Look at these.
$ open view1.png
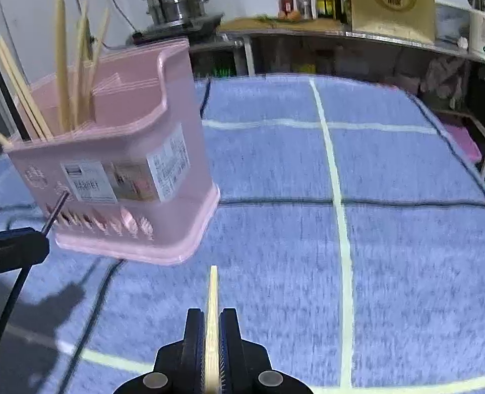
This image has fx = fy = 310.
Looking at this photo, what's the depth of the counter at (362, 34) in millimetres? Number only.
893
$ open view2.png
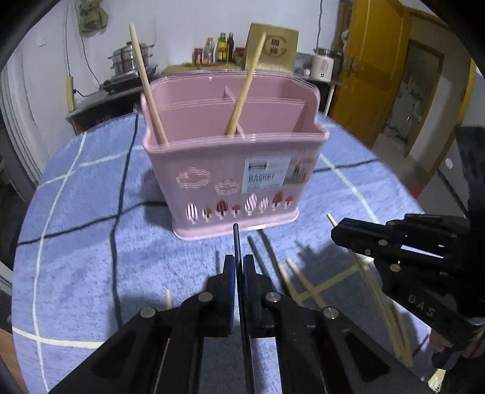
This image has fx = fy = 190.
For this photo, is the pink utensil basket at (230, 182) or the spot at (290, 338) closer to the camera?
spot at (290, 338)
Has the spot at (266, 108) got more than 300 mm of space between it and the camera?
no
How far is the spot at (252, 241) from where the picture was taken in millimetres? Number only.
190
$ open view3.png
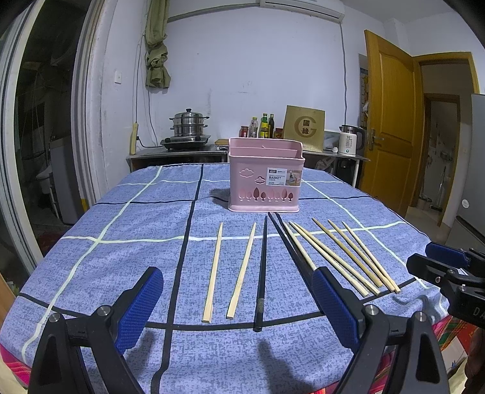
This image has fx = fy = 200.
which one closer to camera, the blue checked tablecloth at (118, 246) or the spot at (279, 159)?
blue checked tablecloth at (118, 246)
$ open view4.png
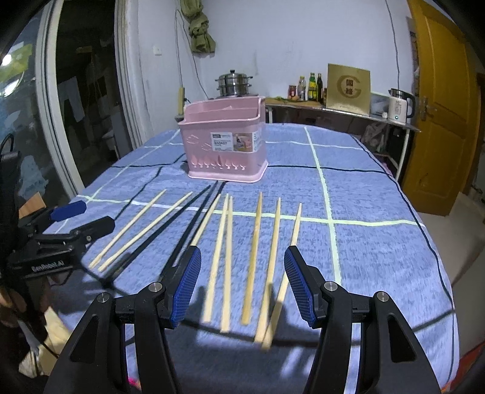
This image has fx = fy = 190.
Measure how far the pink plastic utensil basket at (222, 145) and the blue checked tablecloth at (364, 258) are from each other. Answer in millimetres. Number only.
264
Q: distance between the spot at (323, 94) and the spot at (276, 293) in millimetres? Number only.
1580
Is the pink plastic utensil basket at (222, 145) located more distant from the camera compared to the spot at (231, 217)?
yes
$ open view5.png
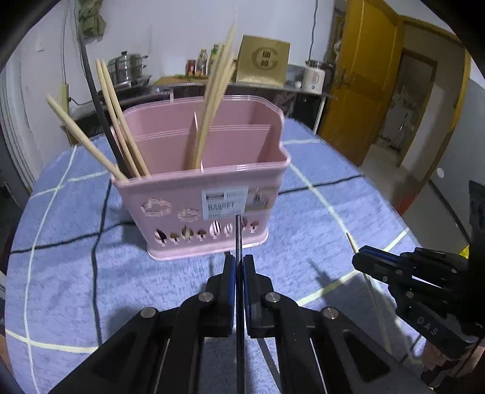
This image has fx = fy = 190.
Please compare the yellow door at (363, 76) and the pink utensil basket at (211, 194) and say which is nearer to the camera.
pink utensil basket
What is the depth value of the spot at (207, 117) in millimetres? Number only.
123
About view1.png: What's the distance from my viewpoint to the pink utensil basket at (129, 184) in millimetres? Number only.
185
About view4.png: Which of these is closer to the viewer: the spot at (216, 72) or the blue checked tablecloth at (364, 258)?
blue checked tablecloth at (364, 258)
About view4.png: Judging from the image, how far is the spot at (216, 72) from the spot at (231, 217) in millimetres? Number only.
1762
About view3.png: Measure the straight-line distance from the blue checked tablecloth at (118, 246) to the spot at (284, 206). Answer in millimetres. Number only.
312
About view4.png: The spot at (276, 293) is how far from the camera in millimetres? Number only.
156
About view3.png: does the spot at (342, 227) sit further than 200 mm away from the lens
yes
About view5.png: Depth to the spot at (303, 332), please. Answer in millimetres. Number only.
55
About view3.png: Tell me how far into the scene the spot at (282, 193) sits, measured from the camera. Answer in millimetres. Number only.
386
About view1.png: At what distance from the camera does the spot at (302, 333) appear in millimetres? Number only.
166
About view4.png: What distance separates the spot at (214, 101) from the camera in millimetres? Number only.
345
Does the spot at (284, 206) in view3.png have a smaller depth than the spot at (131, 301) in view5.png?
no
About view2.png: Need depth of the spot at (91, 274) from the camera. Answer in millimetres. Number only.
146
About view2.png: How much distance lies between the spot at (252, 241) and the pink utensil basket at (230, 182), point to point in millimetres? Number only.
73
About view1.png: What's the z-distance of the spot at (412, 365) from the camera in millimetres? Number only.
138
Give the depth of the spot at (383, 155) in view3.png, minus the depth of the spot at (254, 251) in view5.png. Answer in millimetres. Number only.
1194
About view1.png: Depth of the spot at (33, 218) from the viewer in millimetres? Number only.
284
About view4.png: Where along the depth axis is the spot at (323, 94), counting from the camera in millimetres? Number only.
1231
